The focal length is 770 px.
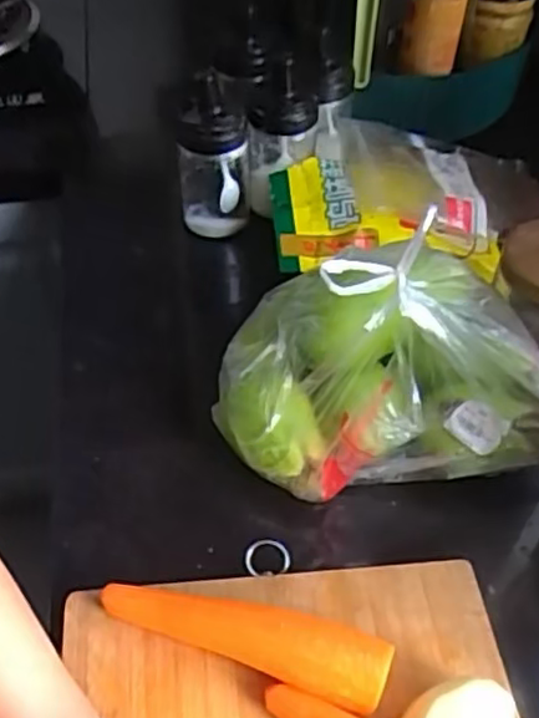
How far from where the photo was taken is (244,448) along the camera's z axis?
0.526 meters

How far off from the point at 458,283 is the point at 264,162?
243 mm

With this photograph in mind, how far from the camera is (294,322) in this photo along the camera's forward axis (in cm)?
53.6

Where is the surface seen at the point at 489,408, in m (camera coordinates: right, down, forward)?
(0.149, 0.035, 0.531)

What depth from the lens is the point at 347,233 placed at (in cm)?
66.2

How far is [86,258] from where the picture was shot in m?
0.859

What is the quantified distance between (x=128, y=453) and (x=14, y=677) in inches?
8.94

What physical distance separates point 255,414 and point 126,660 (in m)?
0.181

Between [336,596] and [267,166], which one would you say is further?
[267,166]

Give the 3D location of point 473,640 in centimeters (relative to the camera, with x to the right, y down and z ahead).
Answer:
(12.8, 17.6, 47.2)

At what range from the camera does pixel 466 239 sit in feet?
2.235

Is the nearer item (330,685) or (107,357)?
(330,685)

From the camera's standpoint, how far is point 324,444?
0.522 m

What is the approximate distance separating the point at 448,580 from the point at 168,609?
184 mm

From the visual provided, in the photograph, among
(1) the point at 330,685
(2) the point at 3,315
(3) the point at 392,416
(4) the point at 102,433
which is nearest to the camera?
(1) the point at 330,685

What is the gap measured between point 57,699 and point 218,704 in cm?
10.5

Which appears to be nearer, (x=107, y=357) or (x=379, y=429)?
(x=379, y=429)

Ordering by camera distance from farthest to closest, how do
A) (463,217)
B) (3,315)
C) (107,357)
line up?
(3,315), (463,217), (107,357)

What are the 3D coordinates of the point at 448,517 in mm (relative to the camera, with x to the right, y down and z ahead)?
(145, 129, 621)

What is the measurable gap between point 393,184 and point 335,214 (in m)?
0.063

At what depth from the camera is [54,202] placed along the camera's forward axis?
827 mm

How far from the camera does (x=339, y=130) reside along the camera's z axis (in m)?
0.767

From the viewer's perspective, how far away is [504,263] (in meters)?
0.610
